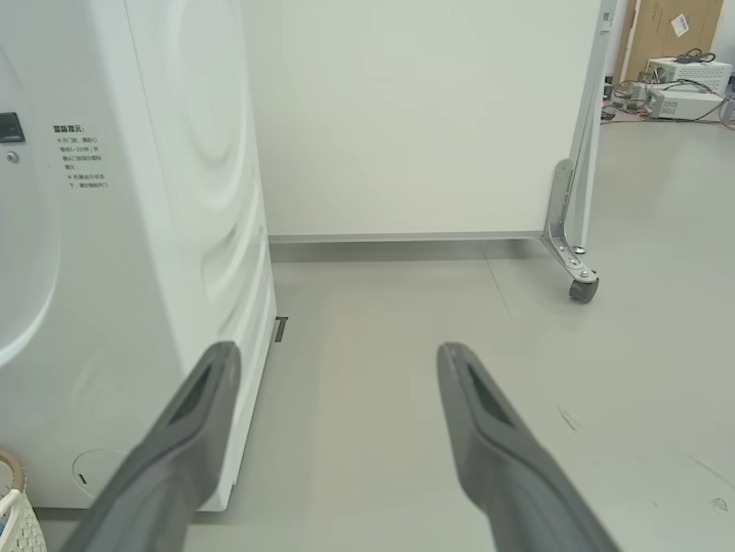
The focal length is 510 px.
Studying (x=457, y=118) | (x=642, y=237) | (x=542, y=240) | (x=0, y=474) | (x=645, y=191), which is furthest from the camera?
(x=645, y=191)

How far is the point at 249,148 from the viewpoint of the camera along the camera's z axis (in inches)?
29.93

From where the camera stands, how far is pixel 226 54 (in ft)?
2.027

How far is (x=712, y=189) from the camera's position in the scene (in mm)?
1526

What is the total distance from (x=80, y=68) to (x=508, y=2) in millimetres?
791

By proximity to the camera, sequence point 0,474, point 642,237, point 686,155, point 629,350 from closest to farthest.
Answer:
point 0,474 < point 629,350 < point 642,237 < point 686,155

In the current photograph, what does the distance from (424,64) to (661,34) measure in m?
2.399

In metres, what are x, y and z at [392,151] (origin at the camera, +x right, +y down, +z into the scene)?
(0.041, -0.236, 1.014)

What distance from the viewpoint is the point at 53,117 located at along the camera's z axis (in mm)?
338

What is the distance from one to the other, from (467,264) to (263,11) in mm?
622

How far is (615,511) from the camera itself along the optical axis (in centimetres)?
57.8

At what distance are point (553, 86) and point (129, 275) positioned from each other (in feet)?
2.818

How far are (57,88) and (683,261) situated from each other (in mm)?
1202

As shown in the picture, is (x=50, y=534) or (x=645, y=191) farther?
(x=645, y=191)

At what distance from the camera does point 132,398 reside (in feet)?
1.473

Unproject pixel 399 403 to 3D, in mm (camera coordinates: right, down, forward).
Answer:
(45, 191, 744)

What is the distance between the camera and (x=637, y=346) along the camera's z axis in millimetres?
871

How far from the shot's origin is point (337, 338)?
89.7 cm

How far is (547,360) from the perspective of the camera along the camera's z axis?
83.6 centimetres

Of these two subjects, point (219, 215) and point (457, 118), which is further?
point (457, 118)

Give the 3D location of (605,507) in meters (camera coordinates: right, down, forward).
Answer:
(0.279, 0.271, 0.583)

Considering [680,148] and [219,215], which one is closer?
[219,215]

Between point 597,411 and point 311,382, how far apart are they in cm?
42.5
